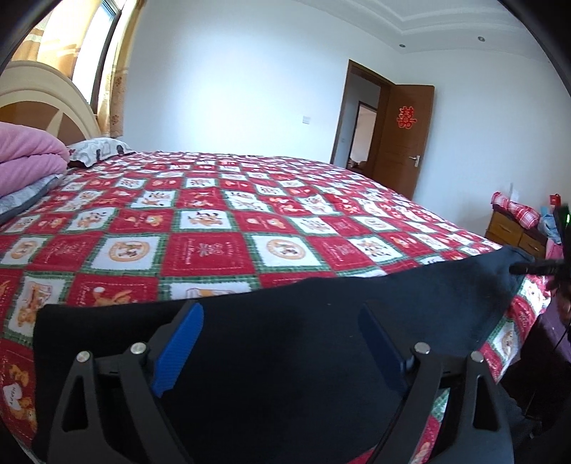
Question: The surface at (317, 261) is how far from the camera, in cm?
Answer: about 27.6 cm

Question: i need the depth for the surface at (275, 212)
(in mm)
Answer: about 436 mm

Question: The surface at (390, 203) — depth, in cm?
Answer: about 73.7 cm

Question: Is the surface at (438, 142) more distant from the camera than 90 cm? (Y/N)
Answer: Y

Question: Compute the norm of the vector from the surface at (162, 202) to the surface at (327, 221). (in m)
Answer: about 0.338 m

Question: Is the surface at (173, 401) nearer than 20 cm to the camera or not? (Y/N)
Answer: Y

